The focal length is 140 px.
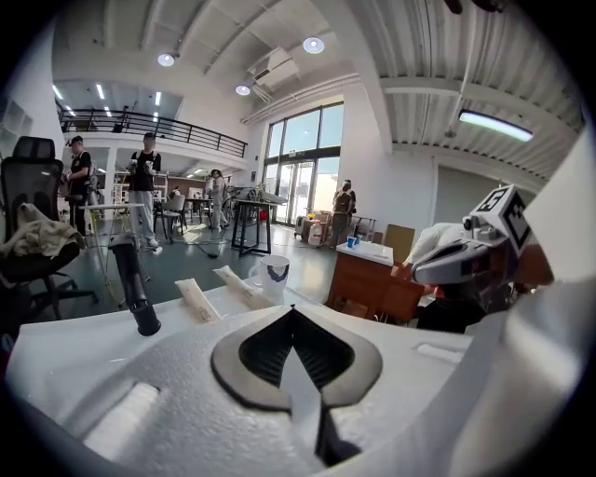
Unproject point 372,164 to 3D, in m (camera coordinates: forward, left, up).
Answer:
(2.896, -1.869, 1.704)

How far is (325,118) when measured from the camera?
3757 millimetres

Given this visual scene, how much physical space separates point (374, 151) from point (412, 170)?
0.981 m

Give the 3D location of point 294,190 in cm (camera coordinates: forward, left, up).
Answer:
(476.5, -0.9, 157.9)

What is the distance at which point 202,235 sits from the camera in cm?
251.4

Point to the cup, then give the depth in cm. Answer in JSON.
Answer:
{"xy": [273, 275], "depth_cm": 33.3}

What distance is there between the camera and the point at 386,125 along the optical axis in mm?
1725

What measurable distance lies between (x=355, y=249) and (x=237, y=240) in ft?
6.673

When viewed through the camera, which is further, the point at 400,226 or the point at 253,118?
the point at 253,118

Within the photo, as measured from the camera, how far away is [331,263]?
215.3cm

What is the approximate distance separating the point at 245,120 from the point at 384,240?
7.175 metres

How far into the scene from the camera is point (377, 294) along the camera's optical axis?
2.836 feet

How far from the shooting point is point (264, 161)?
5.440m

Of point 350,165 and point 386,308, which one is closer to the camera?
point 386,308

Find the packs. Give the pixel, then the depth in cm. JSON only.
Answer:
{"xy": [199, 299], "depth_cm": 26.0}

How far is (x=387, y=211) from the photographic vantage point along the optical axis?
283.0 cm

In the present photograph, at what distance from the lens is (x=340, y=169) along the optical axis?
3381mm

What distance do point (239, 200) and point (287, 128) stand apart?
4914 millimetres

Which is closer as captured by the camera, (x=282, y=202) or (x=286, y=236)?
(x=282, y=202)
